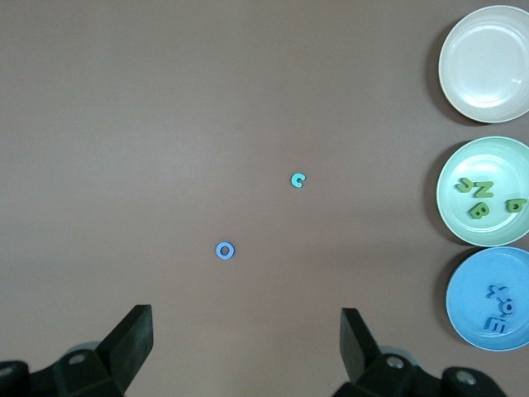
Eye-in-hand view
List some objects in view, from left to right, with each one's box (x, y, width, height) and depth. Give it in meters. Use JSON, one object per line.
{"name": "light green plate", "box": [436, 136, 93, 110], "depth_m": 0.585}
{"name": "white plate", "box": [439, 6, 90, 117], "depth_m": 0.574}
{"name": "blue plate", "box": [446, 246, 83, 106], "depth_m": 0.601}
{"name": "green letter", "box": [455, 178, 19, 15], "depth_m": 0.585}
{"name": "green letter", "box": [469, 202, 20, 17], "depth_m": 0.590}
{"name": "green letter", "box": [474, 181, 19, 17], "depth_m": 0.584}
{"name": "green letter", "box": [506, 198, 21, 15], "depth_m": 0.587}

